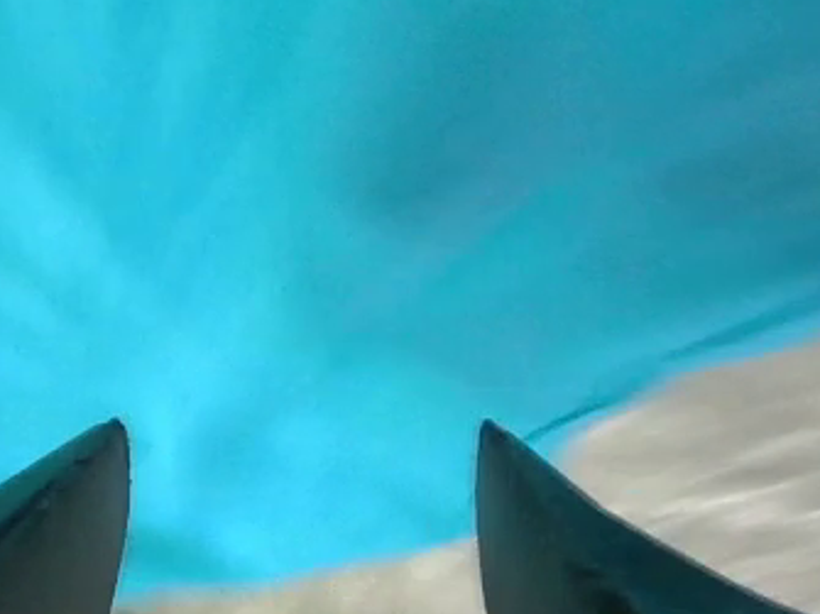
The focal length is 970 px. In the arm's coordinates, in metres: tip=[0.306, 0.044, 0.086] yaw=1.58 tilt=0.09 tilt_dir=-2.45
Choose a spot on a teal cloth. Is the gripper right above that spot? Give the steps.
Teal cloth: pixel (309, 111)
Going straight down, the gripper lands at: (328, 180)
Error right in the picture ≈ -0.004 m
Error up in the picture ≈ 0.016 m
Picture right, in the arm's axes = (cos(yaw), sin(yaw)) = (cos(1.58), sin(1.58)) = (-0.009, 1.000)
Picture up, in the arm's axes = (-sin(yaw), cos(yaw)) = (-1.000, -0.009)
Move = error right × picture right + error up × picture up = -0.004 × (-0.009, 1.000) + 0.016 × (-1.000, -0.009) = (-0.016, -0.004) m
Goal = tip + move = (0.306, 0.044) + (-0.016, -0.004) = (0.290, 0.040) m
Distance to move = √((-0.016)² + (-0.004)²) = 0.016 m
Lined up (within 0.02 m)? 0.016 < 0.02, so yes
